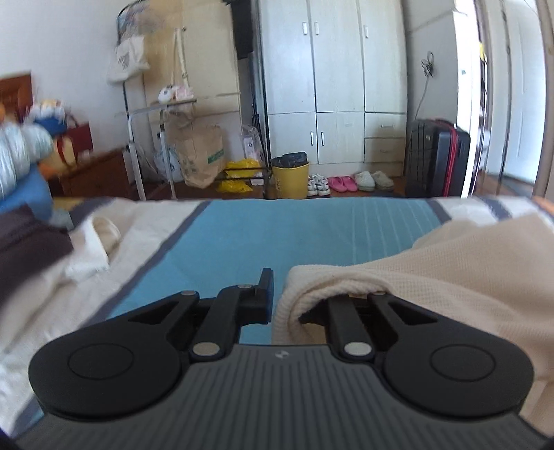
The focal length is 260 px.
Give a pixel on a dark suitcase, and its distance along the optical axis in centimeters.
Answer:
(438, 159), 97.7 centimeters

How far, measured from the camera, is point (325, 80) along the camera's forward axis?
1531 mm

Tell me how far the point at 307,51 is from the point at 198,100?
0.85 m

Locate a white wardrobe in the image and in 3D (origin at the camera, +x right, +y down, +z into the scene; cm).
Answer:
(332, 80), at (34.6, -91.1, 153.2)

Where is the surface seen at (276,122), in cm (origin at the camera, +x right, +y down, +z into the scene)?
(-2.4, -63.4, 166.3)

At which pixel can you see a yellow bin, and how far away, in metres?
[289, 176], 1.466 metres

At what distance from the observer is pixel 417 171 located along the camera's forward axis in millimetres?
1168

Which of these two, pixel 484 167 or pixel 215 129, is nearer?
pixel 215 129

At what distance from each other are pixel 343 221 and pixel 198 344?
1.398 feet

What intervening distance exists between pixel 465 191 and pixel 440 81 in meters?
0.64

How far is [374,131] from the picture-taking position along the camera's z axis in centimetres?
169.3

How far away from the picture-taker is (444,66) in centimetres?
103.6

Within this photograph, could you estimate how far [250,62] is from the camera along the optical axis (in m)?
1.50

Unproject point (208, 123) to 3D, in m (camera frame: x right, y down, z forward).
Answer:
(-0.528, -0.688, 1.764)

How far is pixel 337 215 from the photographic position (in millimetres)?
484

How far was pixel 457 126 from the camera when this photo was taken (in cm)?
95.7

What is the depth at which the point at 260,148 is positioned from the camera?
69.65 inches

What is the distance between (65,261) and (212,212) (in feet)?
1.08

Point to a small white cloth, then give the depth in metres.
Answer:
[93, 249], 0.381 metres

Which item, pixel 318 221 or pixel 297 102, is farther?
pixel 297 102

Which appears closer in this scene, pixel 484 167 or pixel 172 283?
pixel 172 283

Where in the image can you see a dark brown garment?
(27,242)

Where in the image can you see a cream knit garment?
(432, 262)
